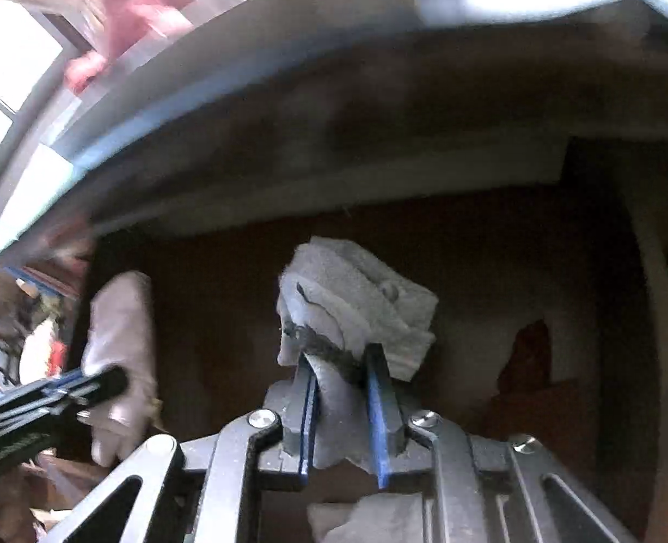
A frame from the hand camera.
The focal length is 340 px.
Depth-wise, of the point at <379, 347> and the point at <544, 297>, the nearer is the point at <379, 347>.
From the viewpoint of this photo, the point at <443, 284> is 22.0 cm away.
The distance of the point at <364, 353> from the point at <443, 284> is about 12.4 cm.
The point at <337, 482> and the point at <370, 312> are 14.8 cm apart.
The point at <337, 482> appears at a camera distance of 19.4 cm.
Straight-line distance, the point at <379, 347> to the point at <263, 455>: 5.8 cm.
